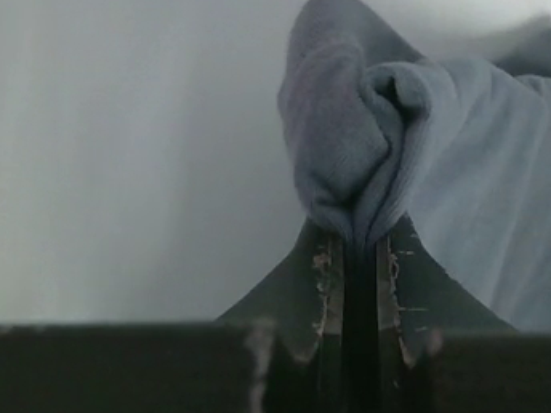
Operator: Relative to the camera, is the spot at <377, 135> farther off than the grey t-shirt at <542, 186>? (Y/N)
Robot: N
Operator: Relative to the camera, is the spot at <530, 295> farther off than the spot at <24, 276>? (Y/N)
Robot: Y
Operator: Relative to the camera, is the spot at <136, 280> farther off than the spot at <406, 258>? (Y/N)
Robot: Y
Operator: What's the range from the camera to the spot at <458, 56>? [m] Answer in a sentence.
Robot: The depth is 0.247 m.
